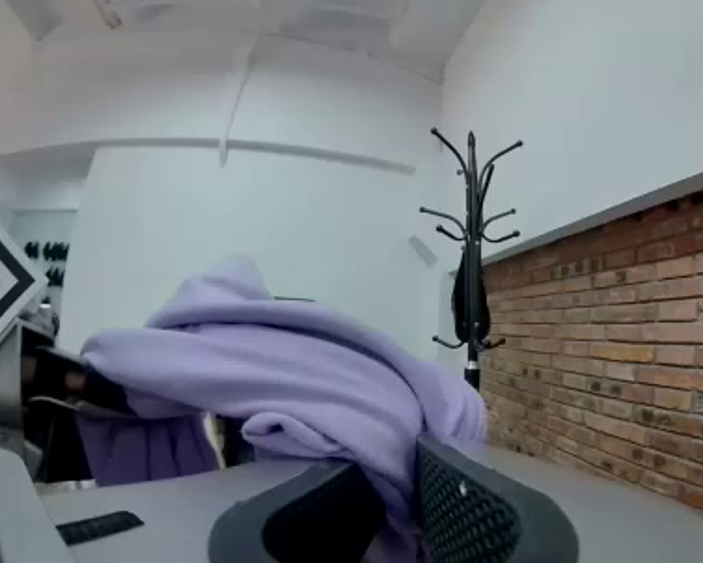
1. What's the distance to the coat rack at column 470, row 245 from the camera position?
(1) 0.8 m
(2) 0.3 m
(3) 0.5 m
(1) 0.8 m
2. Please compute the straight-line distance between the spot at pixel column 478, row 79 and the coat rack at column 470, row 245.
(1) 3.4 m
(2) 2.1 m
(3) 1.3 m
(4) 5.7 m
(3) 1.3 m
3. camera to the spot at pixel column 478, row 79 distance pls
(1) 0.3 m
(2) 1.3 m
(3) 0.6 m
(2) 1.3 m
4. How far away from the viewer does the spot at pixel column 144, row 161 sit?
(1) 2.6 m
(2) 1.6 m
(2) 1.6 m
5. Judging from the image, how far is the spot at pixel column 368, row 280 from the spot at pixel column 584, row 314?
(1) 1.1 m
(2) 0.7 m
(1) 1.1 m
6. What's farther from the viewpoint: the spot at pixel column 556, row 444 or the spot at pixel column 319, row 241?
(1) the spot at pixel column 319, row 241
(2) the spot at pixel column 556, row 444
(1) the spot at pixel column 319, row 241
7. Looking at this photo, would you say the spot at pixel column 267, row 187 is nearer to the camera than the spot at pixel column 584, row 314?
(1) Yes
(2) No
(2) No
8. Taking 3 m as the threshold, is the spot at pixel column 368, row 280 beyond it from the camera?
(1) No
(2) Yes
(1) No
